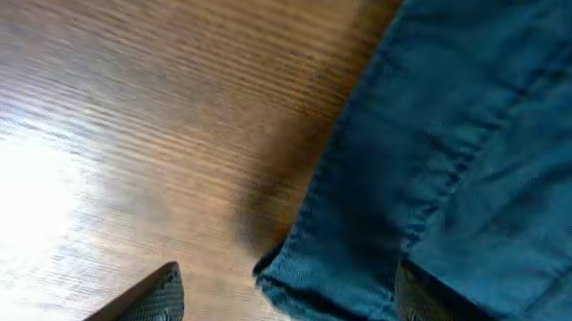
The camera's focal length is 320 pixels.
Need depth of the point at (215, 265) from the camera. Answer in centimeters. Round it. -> 12 cm
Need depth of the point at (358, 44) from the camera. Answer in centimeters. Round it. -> 9 cm
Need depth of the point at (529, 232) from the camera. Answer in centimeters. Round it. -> 11 cm
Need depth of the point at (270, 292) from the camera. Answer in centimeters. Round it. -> 12 cm
